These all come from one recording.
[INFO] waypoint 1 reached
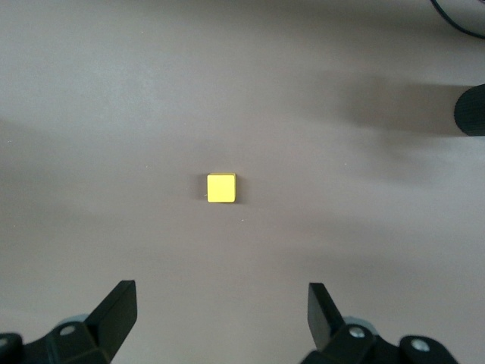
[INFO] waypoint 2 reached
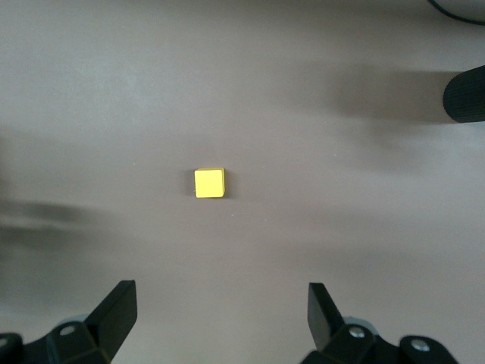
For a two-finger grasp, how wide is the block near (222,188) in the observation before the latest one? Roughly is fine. 5 centimetres
